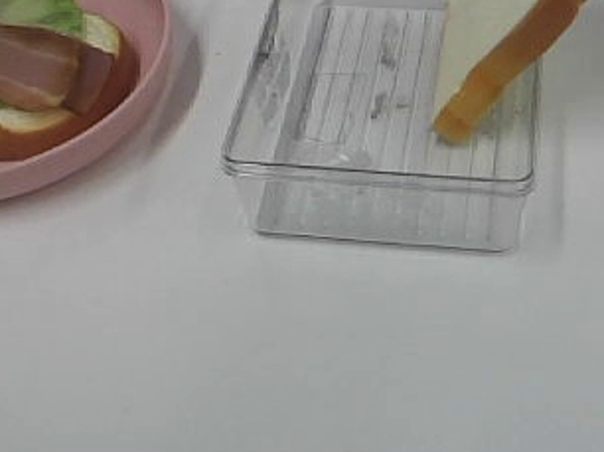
Depth estimate for pixel <149, 14>, please. (in centimeters)
~54 cm
Depth estimate for pixel <451, 269>, please. (in centimeters)
~43 cm
Depth estimate for pixel <297, 137>, please. (in centimeters)
~49 cm
Depth estimate for pixel <553, 210>, please. (in centimeters)
~45 cm
Depth estimate for pixel <514, 431>, please. (in centimeters)
~37 cm
Depth estimate for pixel <456, 204>, please. (in centimeters)
~41 cm
Can you tell how far pixel <46, 58> is from the camera in centimeters?
~49 cm
Please estimate how far pixel <46, 58> lies from pixel <553, 210>. (in centimeters)
~25 cm
